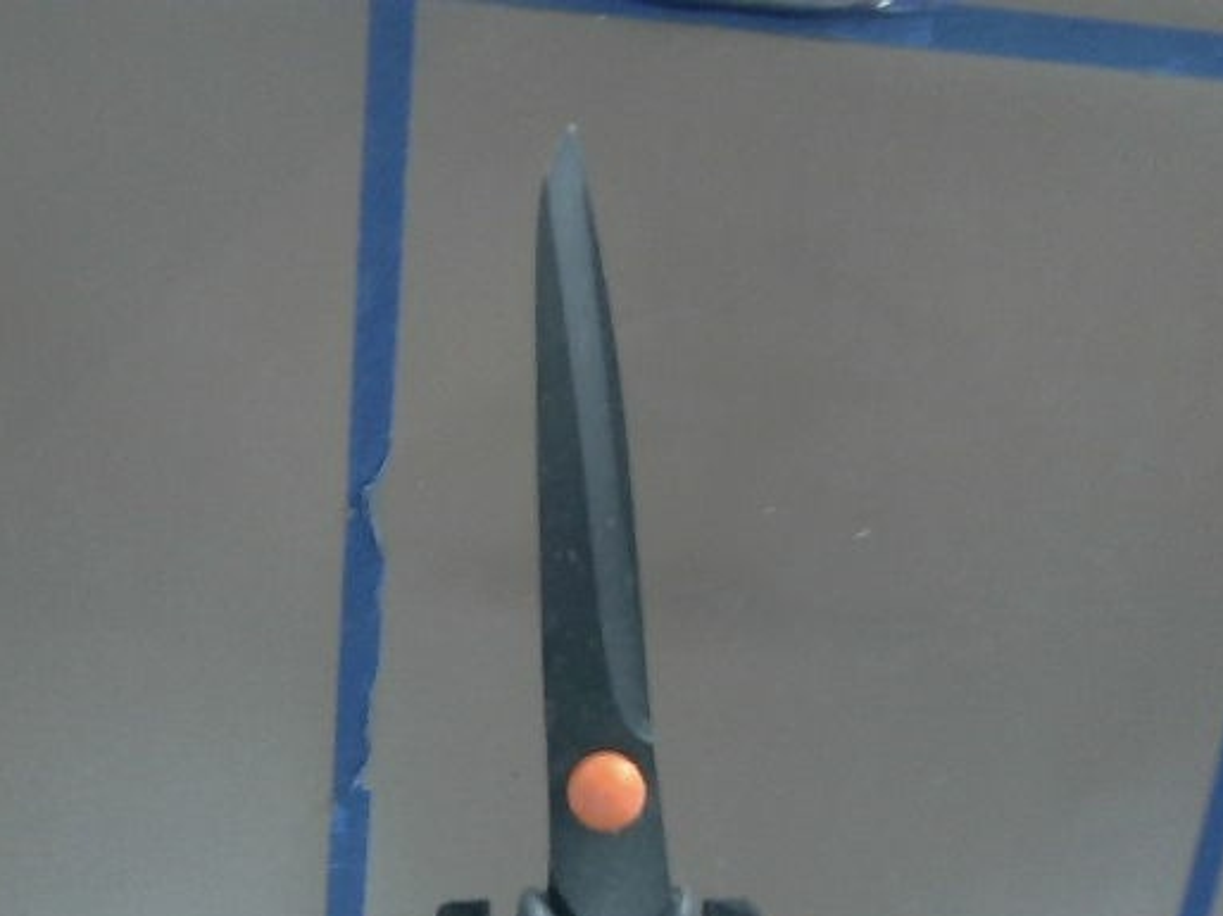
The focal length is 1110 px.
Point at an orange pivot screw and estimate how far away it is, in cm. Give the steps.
Position in the image: (607, 786)
Edges: (606, 750), (606, 831)
Size in pixels = 831 - 750 = 81 px
Real size ≈ 1.1 cm
Distance from the camera = focal length · real size / size in pixels = 1110 · 1.1 / 81 = 15.1 cm
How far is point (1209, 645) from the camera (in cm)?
29.0
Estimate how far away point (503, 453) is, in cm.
25.9
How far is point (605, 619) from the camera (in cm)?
14.3
